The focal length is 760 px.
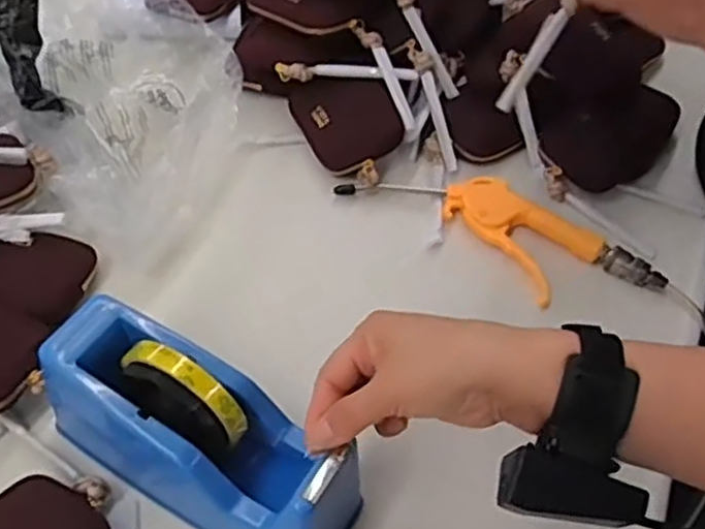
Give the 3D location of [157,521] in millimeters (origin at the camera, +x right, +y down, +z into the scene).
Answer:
(-123, 162, 480)

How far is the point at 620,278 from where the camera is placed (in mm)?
635

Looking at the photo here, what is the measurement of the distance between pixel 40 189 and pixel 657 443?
49.8 centimetres

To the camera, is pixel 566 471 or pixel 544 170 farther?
pixel 544 170

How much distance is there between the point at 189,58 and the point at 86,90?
0.11m

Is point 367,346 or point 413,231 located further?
point 413,231

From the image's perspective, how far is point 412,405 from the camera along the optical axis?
398 millimetres

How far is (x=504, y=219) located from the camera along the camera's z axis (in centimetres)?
65.1

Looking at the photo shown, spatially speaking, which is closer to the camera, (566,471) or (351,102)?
(566,471)

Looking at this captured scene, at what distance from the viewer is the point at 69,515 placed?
449mm

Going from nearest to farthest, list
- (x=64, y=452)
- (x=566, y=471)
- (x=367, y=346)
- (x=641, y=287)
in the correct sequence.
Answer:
(x=566, y=471) < (x=367, y=346) < (x=64, y=452) < (x=641, y=287)

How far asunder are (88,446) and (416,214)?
324 millimetres

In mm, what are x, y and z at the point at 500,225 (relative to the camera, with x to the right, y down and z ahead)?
(126, -33, 648)

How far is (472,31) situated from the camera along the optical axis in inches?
28.99

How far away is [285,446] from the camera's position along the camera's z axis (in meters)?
0.47

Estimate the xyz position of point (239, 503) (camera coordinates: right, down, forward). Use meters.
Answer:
(-0.065, 0.138, 0.441)

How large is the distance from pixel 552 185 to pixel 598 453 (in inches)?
14.02

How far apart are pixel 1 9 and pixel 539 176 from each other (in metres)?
0.48

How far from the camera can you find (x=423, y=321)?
0.41 metres

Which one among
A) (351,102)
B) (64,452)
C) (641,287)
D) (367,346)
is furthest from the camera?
(351,102)

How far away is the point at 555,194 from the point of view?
68.8 centimetres

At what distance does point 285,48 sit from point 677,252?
1.318ft

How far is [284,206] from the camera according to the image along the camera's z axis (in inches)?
26.10
